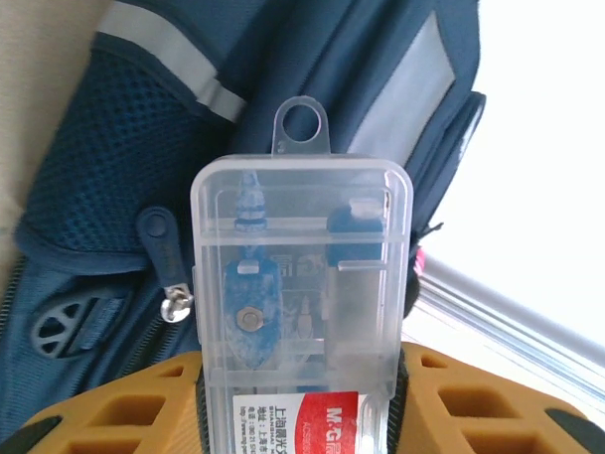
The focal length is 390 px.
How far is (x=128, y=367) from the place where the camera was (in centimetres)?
15.6

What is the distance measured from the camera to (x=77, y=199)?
0.387 ft

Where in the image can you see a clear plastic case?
(302,277)

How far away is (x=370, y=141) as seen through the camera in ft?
0.616

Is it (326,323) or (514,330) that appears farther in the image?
(514,330)

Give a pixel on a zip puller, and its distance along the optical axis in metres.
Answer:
[156, 232], 0.139 metres

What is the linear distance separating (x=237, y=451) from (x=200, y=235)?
48 mm

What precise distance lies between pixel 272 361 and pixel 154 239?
0.257ft

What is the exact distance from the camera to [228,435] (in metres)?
0.083

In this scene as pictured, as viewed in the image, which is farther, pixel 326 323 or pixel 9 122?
pixel 9 122

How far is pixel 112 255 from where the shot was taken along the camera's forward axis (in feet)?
0.439

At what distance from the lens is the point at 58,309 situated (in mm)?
127

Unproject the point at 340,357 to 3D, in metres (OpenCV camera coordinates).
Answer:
(0.008, 0.027, 0.081)

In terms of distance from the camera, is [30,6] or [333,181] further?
[30,6]

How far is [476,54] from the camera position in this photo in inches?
9.34

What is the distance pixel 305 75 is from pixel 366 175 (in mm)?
81

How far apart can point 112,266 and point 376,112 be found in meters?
0.130

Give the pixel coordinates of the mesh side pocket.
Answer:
(88, 203)

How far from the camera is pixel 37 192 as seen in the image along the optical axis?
0.119m

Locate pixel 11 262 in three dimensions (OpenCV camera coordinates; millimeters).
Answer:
(-110, 13, 143)
